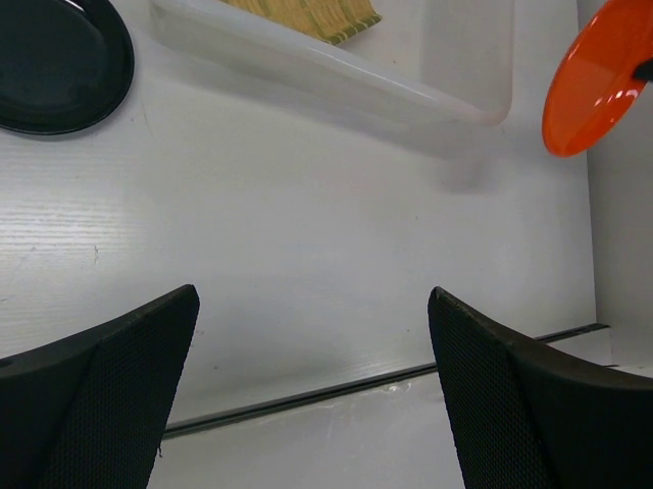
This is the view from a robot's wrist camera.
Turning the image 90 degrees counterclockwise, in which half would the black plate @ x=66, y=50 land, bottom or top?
bottom
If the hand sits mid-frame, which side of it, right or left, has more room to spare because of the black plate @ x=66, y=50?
right
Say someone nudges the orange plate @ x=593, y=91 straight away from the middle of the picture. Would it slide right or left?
right
